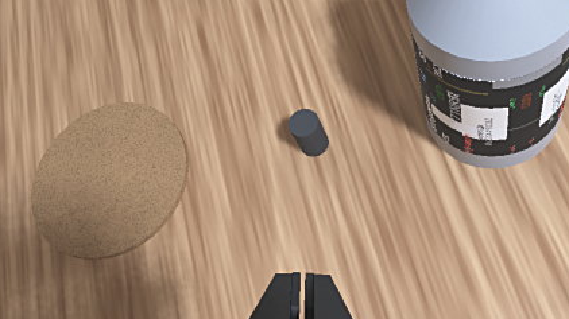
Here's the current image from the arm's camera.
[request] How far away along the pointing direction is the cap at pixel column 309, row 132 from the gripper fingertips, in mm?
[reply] 214 millimetres
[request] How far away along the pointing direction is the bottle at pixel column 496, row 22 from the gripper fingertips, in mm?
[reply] 127 millimetres
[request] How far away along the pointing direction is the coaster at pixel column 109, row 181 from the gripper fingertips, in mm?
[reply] 248 millimetres
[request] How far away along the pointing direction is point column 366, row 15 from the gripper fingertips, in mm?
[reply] 286 millimetres
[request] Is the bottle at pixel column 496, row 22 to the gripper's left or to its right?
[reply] right
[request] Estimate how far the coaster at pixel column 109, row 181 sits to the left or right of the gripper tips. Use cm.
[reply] 11.6 centimetres to the left
